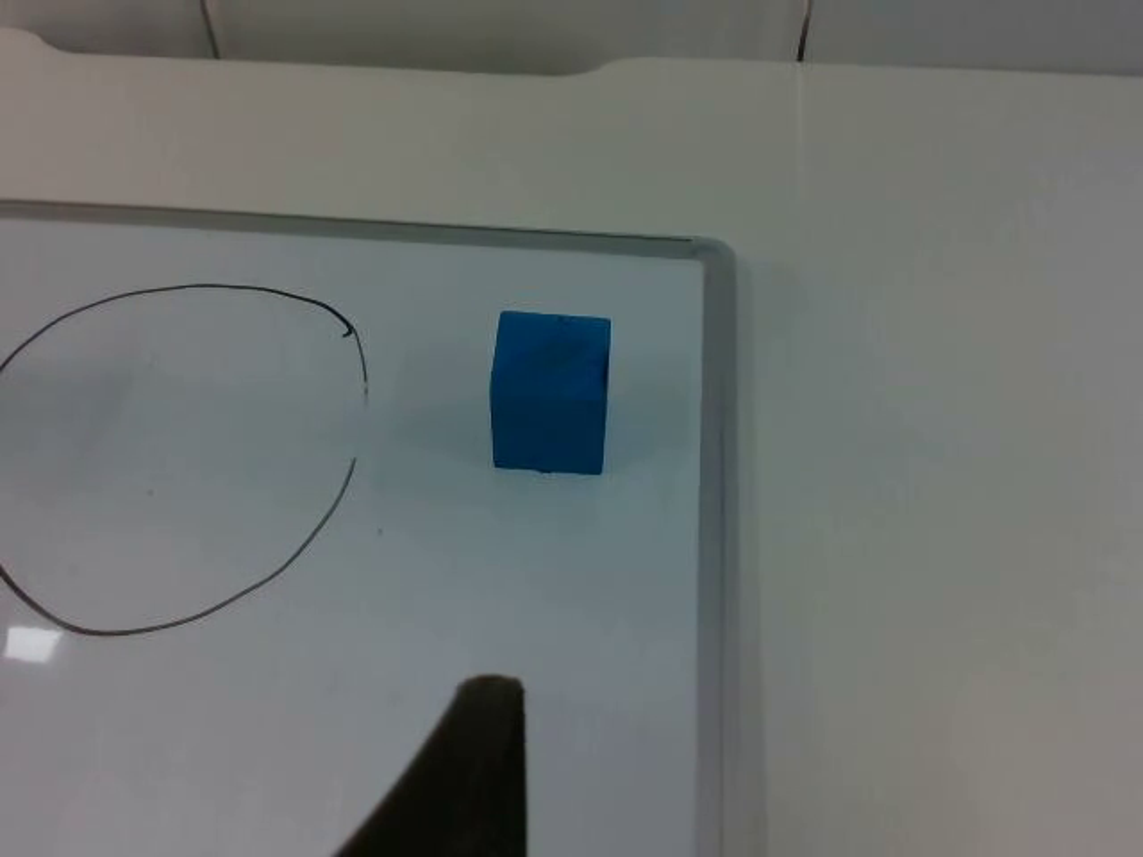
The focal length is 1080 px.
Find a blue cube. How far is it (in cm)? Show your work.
Pixel: (549, 365)
Opposite edges: (544, 470), (553, 315)
Span in pixels = sqrt((553 - 544)^2 + (470 - 315)^2) = 155 px
Actual span: about 6.8 cm
Distance = focal length * actual span / span in pixels = 1080 * 6.8 / 155 = 47.4 cm
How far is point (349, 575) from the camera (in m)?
0.44
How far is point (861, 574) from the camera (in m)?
0.45
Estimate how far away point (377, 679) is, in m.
0.41
